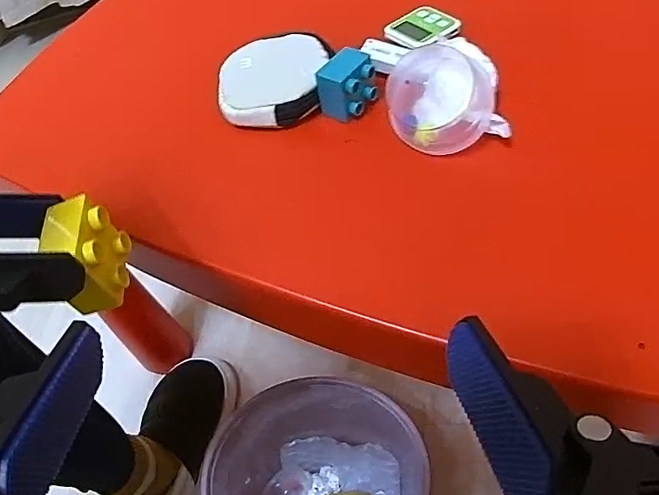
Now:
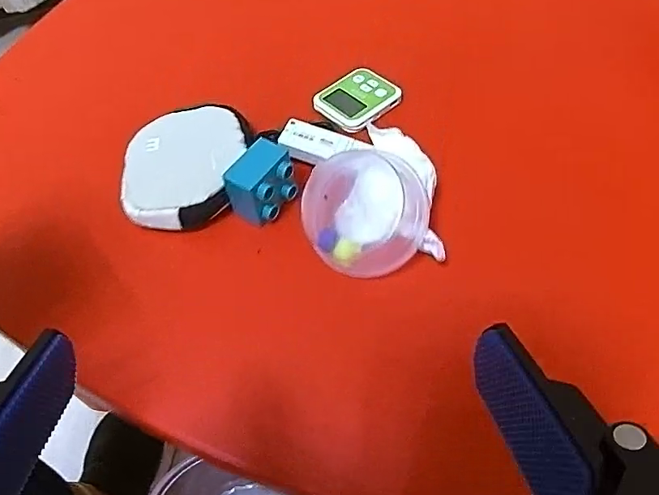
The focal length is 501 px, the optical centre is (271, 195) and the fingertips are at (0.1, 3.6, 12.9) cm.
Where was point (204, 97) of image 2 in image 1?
[288, 28]
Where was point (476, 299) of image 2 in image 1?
[538, 173]
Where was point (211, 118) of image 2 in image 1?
[296, 41]
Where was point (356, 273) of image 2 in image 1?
[434, 151]
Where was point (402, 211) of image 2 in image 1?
[472, 99]
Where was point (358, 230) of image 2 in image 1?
[435, 114]
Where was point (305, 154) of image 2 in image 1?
[382, 64]
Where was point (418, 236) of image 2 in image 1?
[485, 120]
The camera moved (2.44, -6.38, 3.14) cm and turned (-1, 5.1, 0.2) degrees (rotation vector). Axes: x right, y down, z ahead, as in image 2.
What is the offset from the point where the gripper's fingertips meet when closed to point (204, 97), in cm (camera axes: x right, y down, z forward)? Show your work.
Same point in image 1: (288, 28)
Lens distortion: small
Without the rotation = (288, 28) rotated by (1, -5.1, -0.2) degrees = (243, 18)
Disparity in y = 18 − 97 = -79 px
Pixels from centre = 18 − 195 = -177 px
Depth = (focal length × move down − pixels from centre × move ahead) ÷ disparity = (501 × (-6.38) − (-177) × 3.14) ÷ (-79) = (-3196.38 − (-555.78)) ÷ (-79) = -2640.6 ÷ (-79) = 33.4 cm
Right of the camera ≈ -4.6 cm
Down from the camera ≈ -6.7 cm
From the fingertips = (right, down, depth) − fingertips = (-4.6, -6.7, 33.4) − (0.1, 3.6, 12.9) = (-4.7, -10.3, 20.5) cm
Between the fingers? no
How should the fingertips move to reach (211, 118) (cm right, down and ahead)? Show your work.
Same point in image 1: (296, 41)
Lens distortion: small
Without the rotation = (296, 41) rotated by (1, -5.1, -0.2) degrees = (251, 31)
Disparity in y = 31 − 118 = -87 px
Pixels from centre = 31 − 195 = -164 px
Depth = (focal length × move down − pixels from centre × move ahead) ÷ disparity = (501 × (-6.38) − (-164) × 3.14) ÷ (-87) = (-3196.38 − (-514.96)) ÷ (-87) = -2681.42 ÷ (-87) = 30.8 cm
Right of the camera = (x − centre x) × depth ÷ focal length = (211 − 271) × 30.8 ÷ 501 = -3.7 cm
Down from the camera = (y − centre y) × depth ÷ focal length = (118 − 195) × 30.8 ÷ 501 = -4.7 cm
From the fingertips = (right, down, depth) − fingertips = (-3.7, -4.7, 30.8) − (0.1, 3.6, 12.9) = (-3.8, -8.3, 17.9) cm
Between the fingers? no
